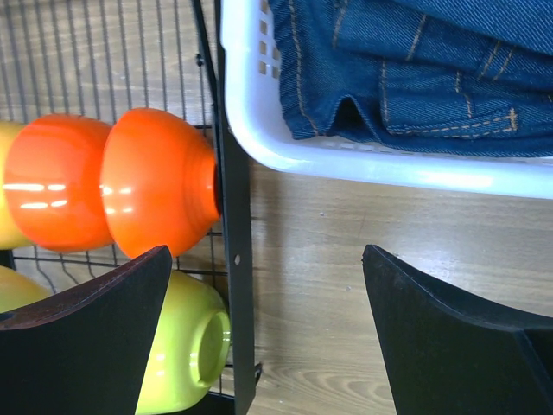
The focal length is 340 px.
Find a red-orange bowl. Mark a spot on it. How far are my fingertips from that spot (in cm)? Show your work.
Where the fingertips would meet: at (265, 254), depth: about 14.9 cm
Red-orange bowl: at (53, 166), depth: about 22.5 cm
Forward = object depth - fingertip depth = 22.5 - 14.9 = 7.6 cm
Right of the fingertips: about -14.5 cm
Down from the fingertips: about -4.8 cm
Straight-line distance = sqrt(forward^2 + right^2 + down^2) = sqrt(7.6^2 + (-14.5)^2 + (-4.8)^2) = 17.1 cm
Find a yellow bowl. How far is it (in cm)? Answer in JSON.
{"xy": [191, 345], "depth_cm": 23.8}
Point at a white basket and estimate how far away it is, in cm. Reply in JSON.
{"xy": [254, 110], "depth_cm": 18.1}
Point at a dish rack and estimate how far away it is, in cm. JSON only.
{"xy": [78, 56], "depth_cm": 31.8}
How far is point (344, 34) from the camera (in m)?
0.166
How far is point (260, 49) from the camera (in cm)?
18.2
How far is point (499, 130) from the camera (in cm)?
15.8
